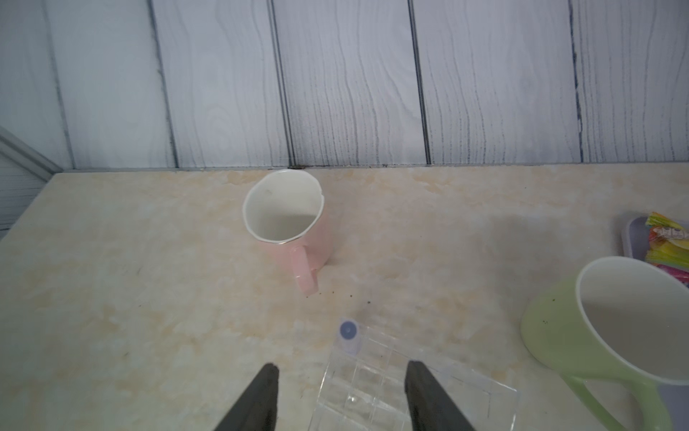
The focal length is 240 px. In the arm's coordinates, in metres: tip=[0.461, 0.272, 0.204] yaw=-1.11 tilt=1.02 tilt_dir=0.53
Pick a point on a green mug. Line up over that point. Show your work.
Green mug: pixel (620, 322)
Spot straight below the gripper: (361, 381)
Error right in the picture ≈ 0.232 m
Error up in the picture ≈ 0.044 m
Picture right, in the arm's axes = (cos(yaw), sin(yaw)) = (cos(-1.11), sin(-1.11)) = (0.445, -0.896)
Picture up, in the arm's axes = (-sin(yaw), cos(yaw)) = (0.896, 0.445)
Move = error right × picture right + error up × picture up = 0.232 × (0.445, -0.896) + 0.044 × (0.896, 0.445) = (0.143, -0.188) m
New position = tip + move = (0.461, 0.272) + (0.143, -0.188) = (0.604, 0.084) m
Distance to move = √(0.143² + (-0.188)²) = 0.236 m
Already lined up (within 0.02 m)? 0.236 ≥ 0.02, so no
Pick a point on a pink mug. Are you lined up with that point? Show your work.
Pink mug: pixel (283, 208)
Spot straight below the gripper: (361, 381)
Error right in the picture ≈ -0.080 m
Error up in the picture ≈ 0.154 m
Picture right, in the arm's axes = (cos(yaw), sin(yaw)) = (cos(-1.11), sin(-1.11)) = (0.445, -0.896)
Picture up, in the arm's axes = (-sin(yaw), cos(yaw)) = (0.896, 0.445)
Move = error right × picture right + error up × picture up = -0.080 × (0.445, -0.896) + 0.154 × (0.896, 0.445) = (0.102, 0.140) m
New position = tip + move = (0.461, 0.272) + (0.102, 0.140) = (0.563, 0.412) m
Distance to move = √(0.102² + 0.140²) = 0.173 m
Lined up (within 0.02 m)? 0.173 ≥ 0.02, so no
